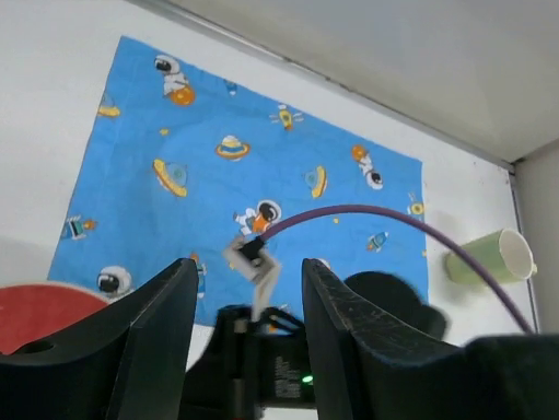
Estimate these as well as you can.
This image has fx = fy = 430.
what is distance between the spot at pixel (275,4) and the spot at pixel (195,163)
Use millimeters.
=> about 276 mm
is the camera less than 500 mm away from the spot at pixel (428,101)
=> no
What is the true 3D distance from the spot at pixel (199,251) to the spot at pixel (404,288) in millimeters?
=> about 309 mm
Is the spot at pixel (404,288) or the spot at pixel (199,251) the nearer one?
=> the spot at pixel (404,288)
In this image, which is closer: the spot at pixel (195,163) or the spot at pixel (538,113)?
=> the spot at pixel (195,163)
Tell me how far into the scene the spot at pixel (391,6) sits, measured from the camera. Use millimeters.
=> about 638 mm
distance from the spot at pixel (391,6) to the spot at pixel (428,101) in millimeters?
=> about 238 mm
